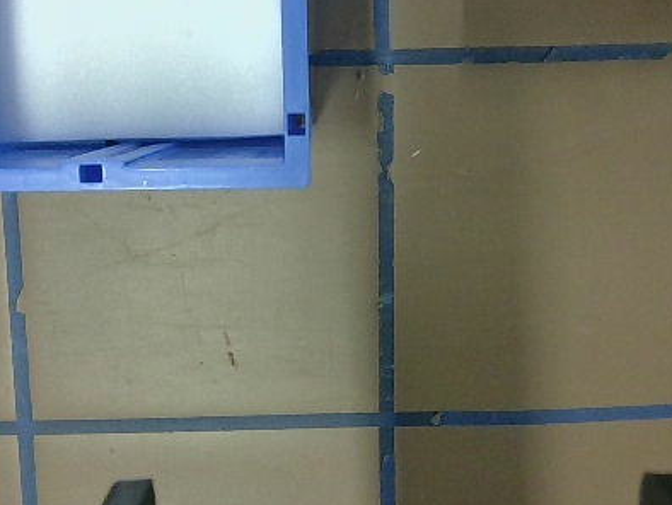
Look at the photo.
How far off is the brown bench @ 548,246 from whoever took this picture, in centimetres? 51.6 centimetres.
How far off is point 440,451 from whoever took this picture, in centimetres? 54.3 centimetres.
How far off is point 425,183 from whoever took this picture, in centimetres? 50.7 centimetres.
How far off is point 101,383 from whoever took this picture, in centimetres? 53.2 centimetres.
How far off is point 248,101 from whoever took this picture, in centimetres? 46.3 centimetres.
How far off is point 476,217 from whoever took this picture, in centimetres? 51.1 centimetres.
